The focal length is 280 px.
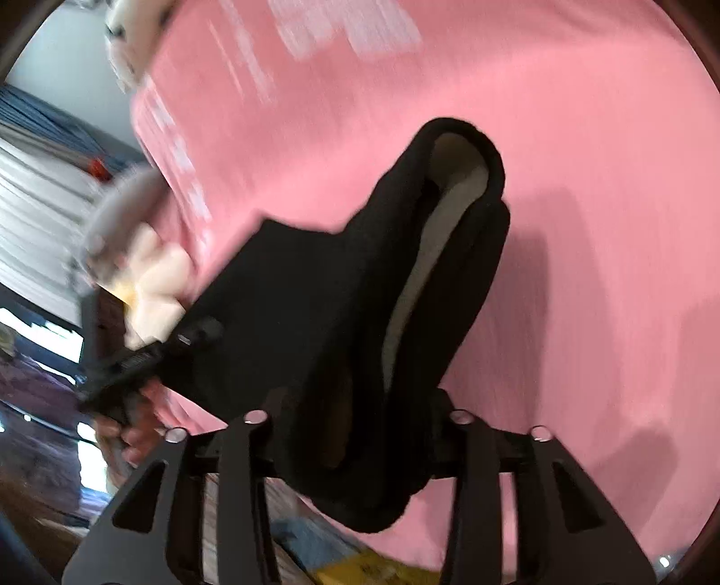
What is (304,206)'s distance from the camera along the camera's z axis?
392mm

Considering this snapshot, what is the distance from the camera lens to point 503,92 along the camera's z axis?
194 millimetres

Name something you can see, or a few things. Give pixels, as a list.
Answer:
- pink blanket (607, 179)
- pants (324, 306)

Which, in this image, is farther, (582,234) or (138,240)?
(138,240)

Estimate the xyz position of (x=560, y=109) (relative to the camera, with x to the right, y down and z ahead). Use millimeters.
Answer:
(166, -151, 143)

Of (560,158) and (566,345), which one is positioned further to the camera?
(560,158)

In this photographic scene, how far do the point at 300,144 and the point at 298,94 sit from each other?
0.102m

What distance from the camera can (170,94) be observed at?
0.452 meters

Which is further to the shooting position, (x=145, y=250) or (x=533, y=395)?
(x=145, y=250)

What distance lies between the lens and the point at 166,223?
0.748 metres

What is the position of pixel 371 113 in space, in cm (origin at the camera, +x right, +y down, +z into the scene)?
(1.9, -28.4, 37.2)

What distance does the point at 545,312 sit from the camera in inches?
4.87

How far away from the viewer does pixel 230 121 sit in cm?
47.6

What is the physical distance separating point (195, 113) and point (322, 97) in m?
0.363

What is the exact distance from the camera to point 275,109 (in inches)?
16.93

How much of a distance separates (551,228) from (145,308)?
2.808 feet

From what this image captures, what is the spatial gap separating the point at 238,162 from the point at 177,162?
0.271m

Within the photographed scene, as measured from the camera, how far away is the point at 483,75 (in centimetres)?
22.7
